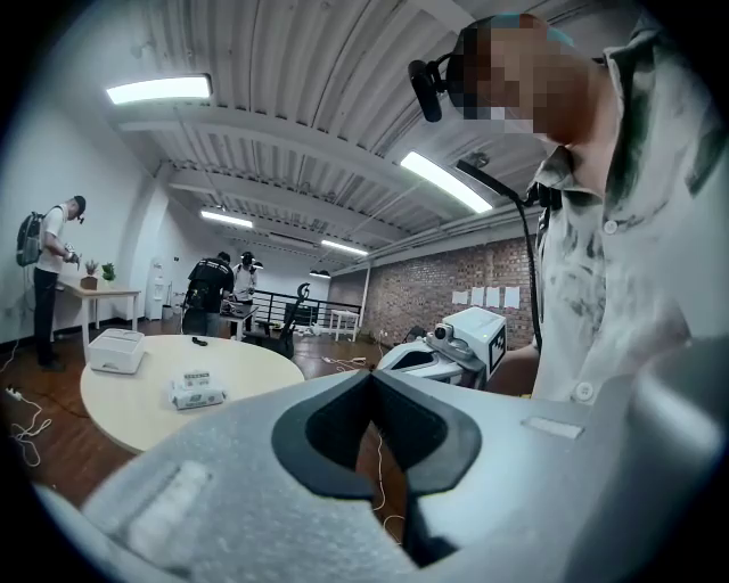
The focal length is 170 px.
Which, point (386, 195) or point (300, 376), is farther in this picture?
point (386, 195)

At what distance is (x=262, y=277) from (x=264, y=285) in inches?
10.49

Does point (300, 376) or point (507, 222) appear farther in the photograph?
point (507, 222)

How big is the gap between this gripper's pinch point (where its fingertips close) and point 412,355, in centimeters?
13.1

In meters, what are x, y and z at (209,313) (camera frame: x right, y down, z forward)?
(-1.512, 0.231, 1.326)

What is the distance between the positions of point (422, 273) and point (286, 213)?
369.6 centimetres

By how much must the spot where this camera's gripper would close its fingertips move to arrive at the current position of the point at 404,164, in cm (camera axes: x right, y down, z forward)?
(34.4, -115.5, 117.8)

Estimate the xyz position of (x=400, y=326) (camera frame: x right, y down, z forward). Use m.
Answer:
(0.892, 0.908, 4.192)

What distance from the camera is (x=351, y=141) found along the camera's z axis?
1.692 metres

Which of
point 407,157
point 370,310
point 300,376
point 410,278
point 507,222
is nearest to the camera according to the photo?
point 300,376

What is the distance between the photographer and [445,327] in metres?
0.228

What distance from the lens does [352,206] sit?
3.346 m

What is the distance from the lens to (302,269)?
543.8cm

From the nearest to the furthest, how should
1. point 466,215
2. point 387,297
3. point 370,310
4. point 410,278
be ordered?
point 466,215
point 410,278
point 387,297
point 370,310

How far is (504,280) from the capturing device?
2130mm

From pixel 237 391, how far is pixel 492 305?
9.767 ft

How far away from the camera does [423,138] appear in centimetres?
147.8

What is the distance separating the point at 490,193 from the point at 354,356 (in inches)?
151.49

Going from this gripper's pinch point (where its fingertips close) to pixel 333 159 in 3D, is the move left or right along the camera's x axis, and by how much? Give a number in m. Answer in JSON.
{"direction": "left", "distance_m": 0.371}

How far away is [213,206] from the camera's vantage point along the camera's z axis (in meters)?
3.551

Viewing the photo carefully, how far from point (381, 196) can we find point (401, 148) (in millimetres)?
1127

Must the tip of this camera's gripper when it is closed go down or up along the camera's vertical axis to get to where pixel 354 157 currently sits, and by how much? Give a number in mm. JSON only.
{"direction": "up", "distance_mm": 1626}

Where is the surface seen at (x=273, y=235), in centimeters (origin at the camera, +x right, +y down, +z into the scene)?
(-272.5, -165.4, 468.6)

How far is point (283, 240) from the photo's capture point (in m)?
4.772

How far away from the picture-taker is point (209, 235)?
423.8 centimetres

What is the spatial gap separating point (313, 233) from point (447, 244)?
373.8cm

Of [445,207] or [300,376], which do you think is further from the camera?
[445,207]
